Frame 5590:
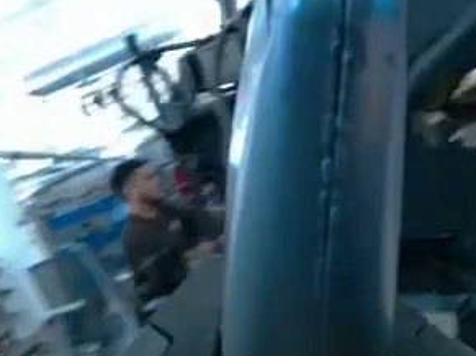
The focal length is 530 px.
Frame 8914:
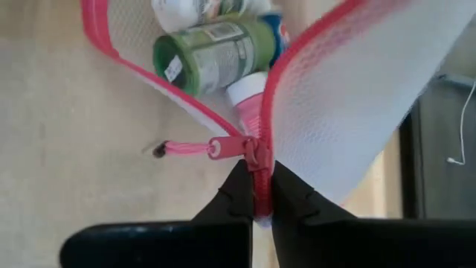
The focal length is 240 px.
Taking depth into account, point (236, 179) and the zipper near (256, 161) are 0.015 m apart.
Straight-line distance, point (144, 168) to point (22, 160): 0.080 m.
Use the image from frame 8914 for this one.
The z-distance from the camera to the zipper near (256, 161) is 0.094 m.
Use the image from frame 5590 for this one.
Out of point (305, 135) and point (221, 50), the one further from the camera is point (221, 50).
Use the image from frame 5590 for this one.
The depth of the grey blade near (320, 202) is 0.064 m.
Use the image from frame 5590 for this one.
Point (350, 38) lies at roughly 0.064 m from the camera.
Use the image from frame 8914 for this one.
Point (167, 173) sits 0.203 m from the camera.
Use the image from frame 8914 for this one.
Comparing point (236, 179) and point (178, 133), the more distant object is point (178, 133).
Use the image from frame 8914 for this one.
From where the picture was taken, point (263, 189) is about 0.089 m away.
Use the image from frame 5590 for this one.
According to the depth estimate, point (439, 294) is 0.237 m from the camera.
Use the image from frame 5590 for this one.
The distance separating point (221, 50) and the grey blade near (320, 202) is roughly 0.366 m.
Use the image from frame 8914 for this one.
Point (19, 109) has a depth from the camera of 0.167 m.
